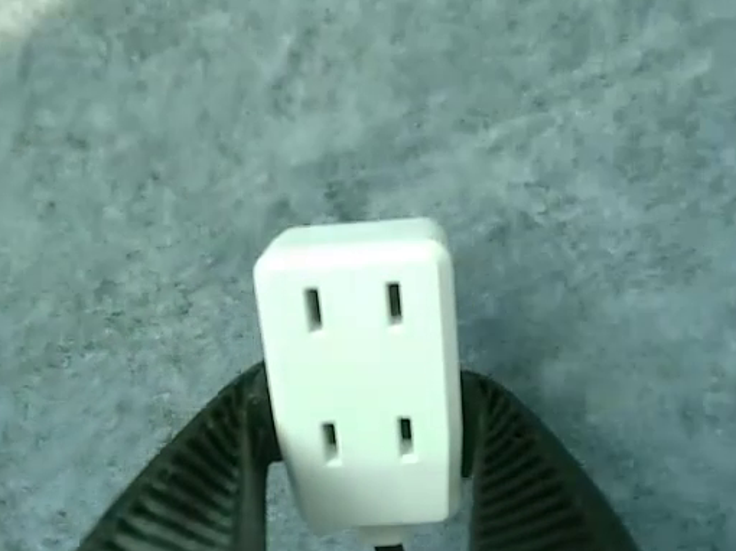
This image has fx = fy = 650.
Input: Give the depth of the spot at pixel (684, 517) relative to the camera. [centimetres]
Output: It's about 15.0 cm away.
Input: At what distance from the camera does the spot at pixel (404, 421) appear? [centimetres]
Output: 11.1 cm.
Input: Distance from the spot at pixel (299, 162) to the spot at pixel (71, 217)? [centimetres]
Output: I'd say 6.6 cm.
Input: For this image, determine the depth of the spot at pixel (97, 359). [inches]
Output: 7.3 in or so.
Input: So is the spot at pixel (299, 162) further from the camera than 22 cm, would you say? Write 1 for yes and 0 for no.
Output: 0
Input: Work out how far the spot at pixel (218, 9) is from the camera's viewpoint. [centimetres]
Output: Somewhere near 14.9 cm.
